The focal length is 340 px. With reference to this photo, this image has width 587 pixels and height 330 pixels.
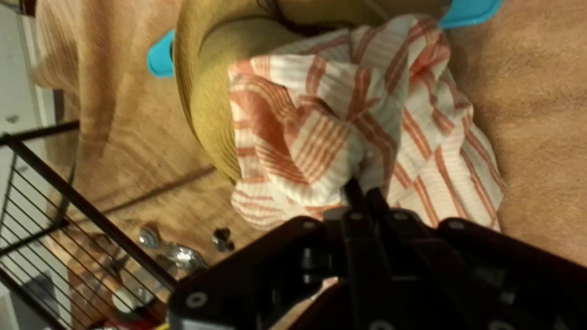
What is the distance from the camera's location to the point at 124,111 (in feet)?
1.663

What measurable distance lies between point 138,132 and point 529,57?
51.1 cm

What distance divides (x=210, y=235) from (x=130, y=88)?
9.88 inches

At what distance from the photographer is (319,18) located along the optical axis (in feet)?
1.098

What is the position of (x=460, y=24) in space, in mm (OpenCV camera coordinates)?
(148, -128, 302)

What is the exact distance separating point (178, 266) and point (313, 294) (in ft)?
1.703

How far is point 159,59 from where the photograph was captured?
44.4cm

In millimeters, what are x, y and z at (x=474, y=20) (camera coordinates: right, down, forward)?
(158, -129, 296)

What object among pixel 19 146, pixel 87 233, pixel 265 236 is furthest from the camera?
pixel 87 233

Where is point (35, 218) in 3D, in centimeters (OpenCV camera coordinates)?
(-49.5, 9.9, 64.2)

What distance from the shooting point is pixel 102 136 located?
20.74 inches

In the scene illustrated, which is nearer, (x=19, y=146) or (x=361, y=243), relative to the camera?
(x=361, y=243)

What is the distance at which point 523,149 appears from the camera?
13.52 inches

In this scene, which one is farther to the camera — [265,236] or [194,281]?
[265,236]

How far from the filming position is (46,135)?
0.462 m

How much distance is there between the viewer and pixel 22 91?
57.49 inches

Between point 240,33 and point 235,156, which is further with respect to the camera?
point 235,156

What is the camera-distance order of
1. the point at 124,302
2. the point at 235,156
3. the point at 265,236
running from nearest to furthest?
the point at 265,236 < the point at 235,156 < the point at 124,302

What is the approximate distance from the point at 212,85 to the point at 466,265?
0.809 feet

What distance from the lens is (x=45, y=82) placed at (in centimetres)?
50.4

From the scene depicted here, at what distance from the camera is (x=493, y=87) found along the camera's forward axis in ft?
1.098

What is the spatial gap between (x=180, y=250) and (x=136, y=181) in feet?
0.447

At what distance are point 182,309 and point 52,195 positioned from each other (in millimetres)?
675
